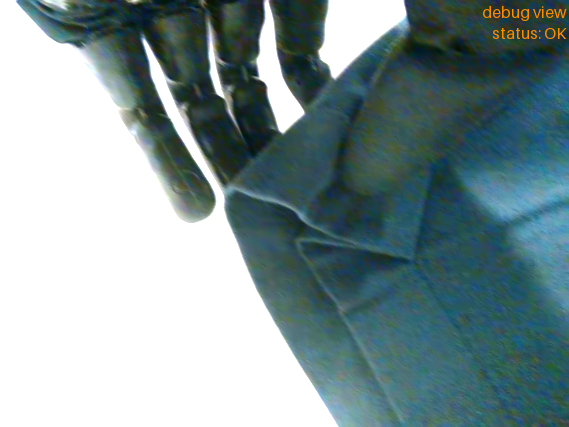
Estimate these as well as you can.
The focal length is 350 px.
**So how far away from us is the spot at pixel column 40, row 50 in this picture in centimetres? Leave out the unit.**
48.3

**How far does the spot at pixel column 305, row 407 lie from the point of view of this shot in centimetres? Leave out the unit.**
48.0

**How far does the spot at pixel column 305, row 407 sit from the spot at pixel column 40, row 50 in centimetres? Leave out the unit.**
61.9

